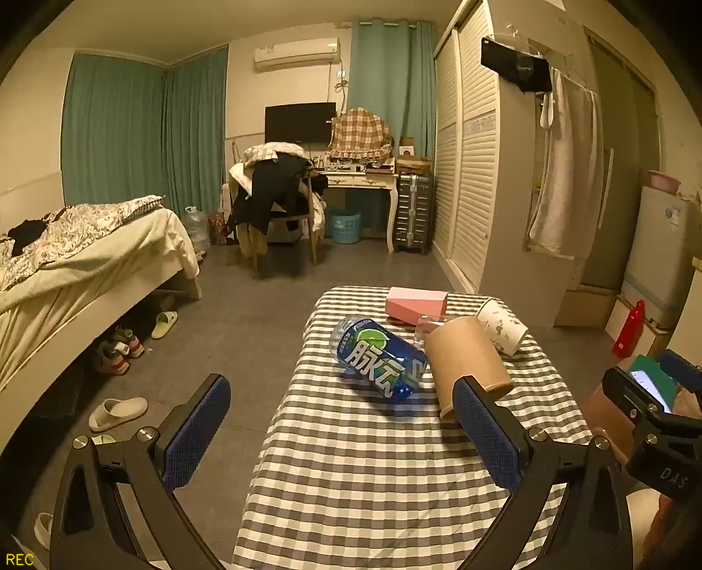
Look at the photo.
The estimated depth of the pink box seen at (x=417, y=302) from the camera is 41.8 cm.
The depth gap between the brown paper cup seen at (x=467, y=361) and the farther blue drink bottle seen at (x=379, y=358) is 5.0 cm.
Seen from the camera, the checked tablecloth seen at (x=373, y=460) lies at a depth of 23.0 cm.
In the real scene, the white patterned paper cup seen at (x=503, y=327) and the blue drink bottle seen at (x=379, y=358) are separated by 21.2 cm, point to point.
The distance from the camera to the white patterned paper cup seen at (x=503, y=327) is 35.1 cm.
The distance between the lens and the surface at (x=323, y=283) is 180.4 cm.
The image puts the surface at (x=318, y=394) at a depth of 30.9 cm.
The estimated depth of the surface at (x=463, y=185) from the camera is 161.4 cm.
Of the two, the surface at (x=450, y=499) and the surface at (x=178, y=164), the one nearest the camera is the surface at (x=450, y=499).
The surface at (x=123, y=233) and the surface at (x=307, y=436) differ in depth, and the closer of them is the surface at (x=307, y=436).
